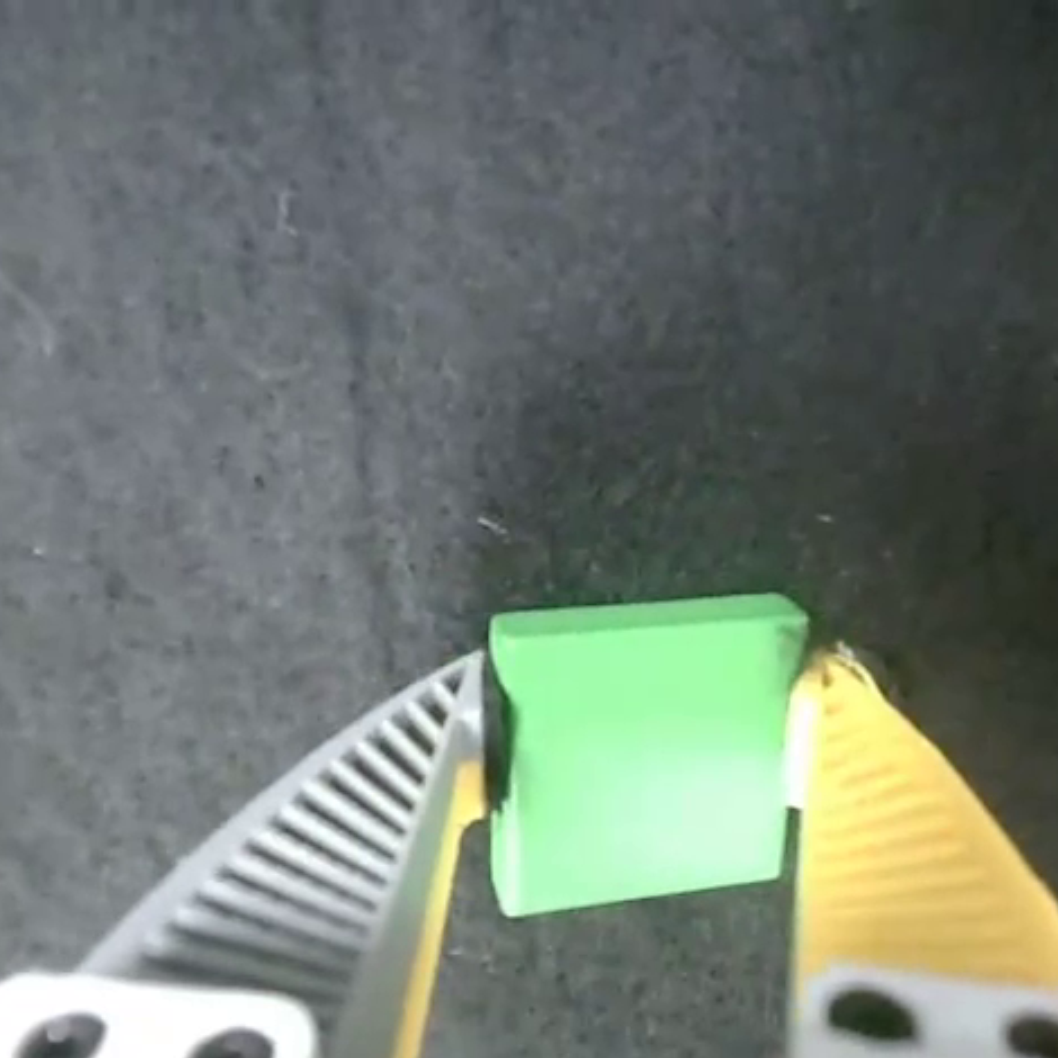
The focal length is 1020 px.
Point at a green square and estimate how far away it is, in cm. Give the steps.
Location: (644, 748)
Opposite edges: (498, 764), (783, 746)
Size in pixels = sqrt((783 - 498)**2 + (764 - 746)**2) = 286 px
Physical size ~ 3.5 cm
Depth = focal length * physical size / size in pixels = 1020 * 3.5 / 286 = 12.5 cm
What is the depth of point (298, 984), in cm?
7.8
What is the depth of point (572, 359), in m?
0.130
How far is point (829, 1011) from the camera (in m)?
0.074
